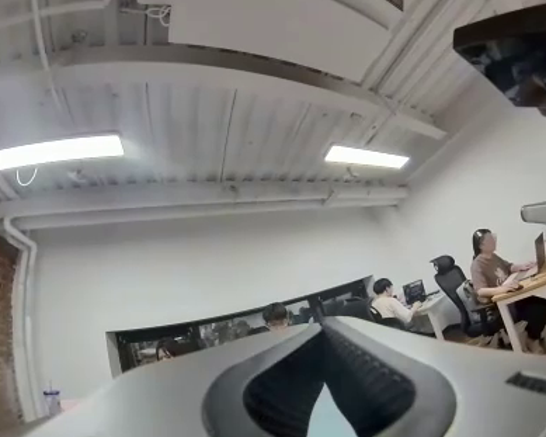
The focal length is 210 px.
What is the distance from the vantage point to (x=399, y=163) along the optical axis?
2024 mm

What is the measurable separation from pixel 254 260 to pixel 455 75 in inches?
126.36

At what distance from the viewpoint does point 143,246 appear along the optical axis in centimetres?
223.1

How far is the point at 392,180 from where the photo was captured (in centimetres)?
300.7

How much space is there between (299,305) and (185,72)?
8.666 feet

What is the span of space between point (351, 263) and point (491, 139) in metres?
2.494

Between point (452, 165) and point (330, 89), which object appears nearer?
point (330, 89)

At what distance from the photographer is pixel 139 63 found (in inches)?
38.66

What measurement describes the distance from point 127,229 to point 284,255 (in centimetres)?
190.4

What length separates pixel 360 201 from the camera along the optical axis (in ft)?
9.169

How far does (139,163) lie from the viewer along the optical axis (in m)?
2.011

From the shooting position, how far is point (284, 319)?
145.6 centimetres

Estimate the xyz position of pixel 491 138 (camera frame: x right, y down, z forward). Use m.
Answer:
(2.566, -0.985, 1.643)

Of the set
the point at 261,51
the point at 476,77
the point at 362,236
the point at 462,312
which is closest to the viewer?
the point at 261,51

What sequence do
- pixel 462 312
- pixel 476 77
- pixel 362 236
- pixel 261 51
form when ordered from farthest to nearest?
pixel 362 236 > pixel 476 77 > pixel 462 312 > pixel 261 51

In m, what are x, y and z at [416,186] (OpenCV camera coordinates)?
(2.120, -0.494, 2.705)

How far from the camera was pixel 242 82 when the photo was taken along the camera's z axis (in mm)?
1253

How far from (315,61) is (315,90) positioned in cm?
23.7

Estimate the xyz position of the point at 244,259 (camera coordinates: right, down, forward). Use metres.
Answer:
(-0.340, 0.485, 2.517)

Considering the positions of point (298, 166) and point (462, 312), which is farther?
point (298, 166)

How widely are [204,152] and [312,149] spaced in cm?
121.9

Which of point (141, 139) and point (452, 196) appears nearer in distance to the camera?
point (141, 139)

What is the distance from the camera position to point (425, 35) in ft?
3.929
